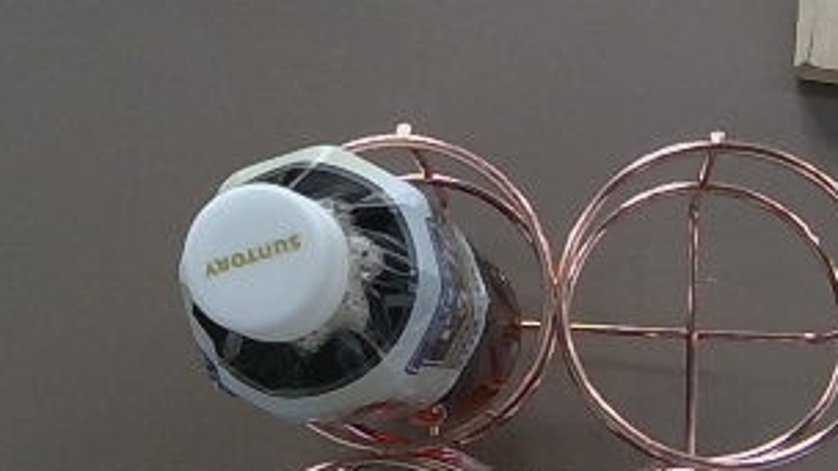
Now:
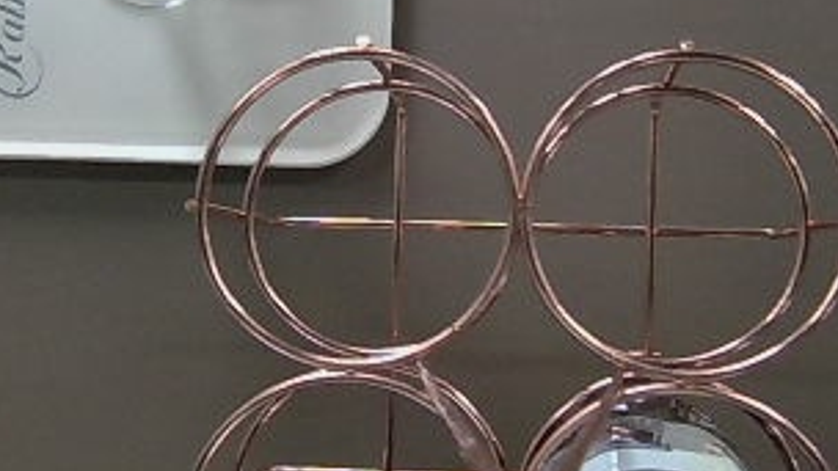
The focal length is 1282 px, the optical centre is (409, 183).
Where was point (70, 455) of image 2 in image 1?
out of view
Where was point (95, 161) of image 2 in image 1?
out of view
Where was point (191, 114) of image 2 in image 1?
out of view
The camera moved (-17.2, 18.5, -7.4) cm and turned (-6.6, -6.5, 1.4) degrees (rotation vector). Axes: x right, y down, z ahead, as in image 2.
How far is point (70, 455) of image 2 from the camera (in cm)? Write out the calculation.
Same point in image 1: out of view, so can't triangulate
Estimated depth ~ 54.2 cm
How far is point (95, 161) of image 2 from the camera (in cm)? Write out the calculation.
Same point in image 1: out of view, so can't triangulate
Estimated depth ~ 55.9 cm
